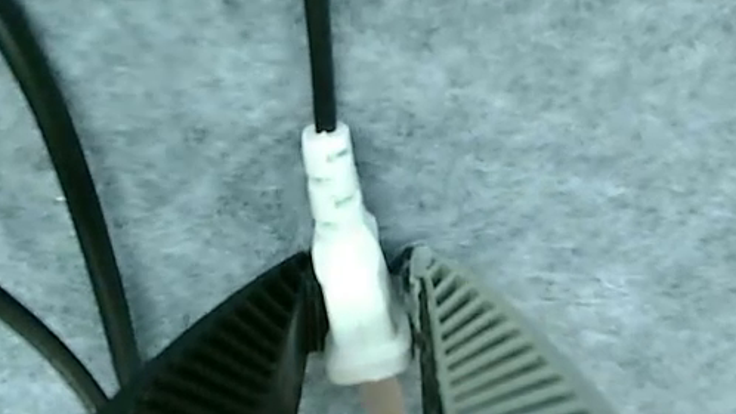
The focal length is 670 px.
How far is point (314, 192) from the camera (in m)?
0.12
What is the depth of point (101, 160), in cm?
12.9
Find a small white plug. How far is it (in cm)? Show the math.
Position in the image: (351, 312)
Edge pixels: (318, 280), (387, 270)
Size in pixels = √((387 − 318)² + (280 − 270)²) = 70 px
Real size ≈ 1.3 cm
Depth = focal length × real size / size in pixels = 670 × 1.3 / 70 = 12.4 cm
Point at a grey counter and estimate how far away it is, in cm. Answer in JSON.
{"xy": [668, 39], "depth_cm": 11.4}
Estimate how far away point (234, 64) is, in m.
0.12
